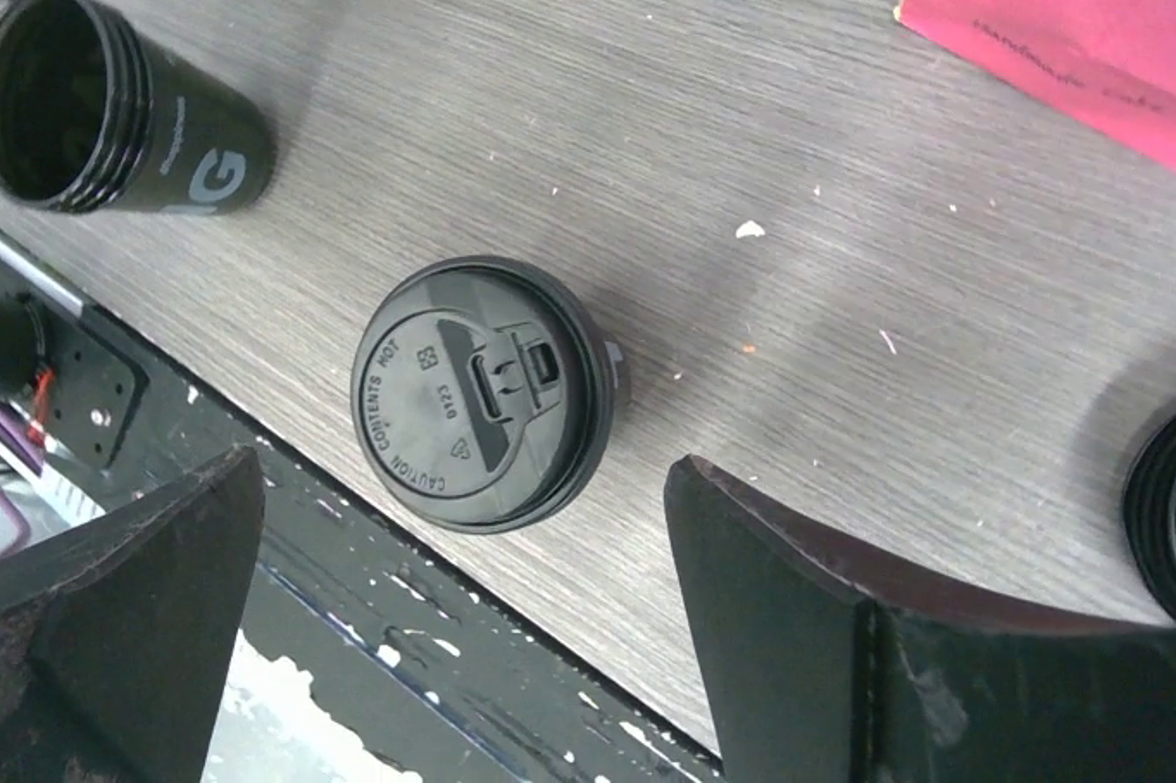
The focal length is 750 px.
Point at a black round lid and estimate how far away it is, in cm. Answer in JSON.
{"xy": [483, 368], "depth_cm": 22.5}
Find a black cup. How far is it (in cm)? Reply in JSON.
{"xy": [112, 131], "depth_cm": 28.9}
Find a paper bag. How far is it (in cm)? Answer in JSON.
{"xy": [1087, 28], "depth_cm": 19.2}
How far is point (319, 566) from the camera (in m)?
0.384
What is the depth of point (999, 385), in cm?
25.6
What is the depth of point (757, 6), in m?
0.284
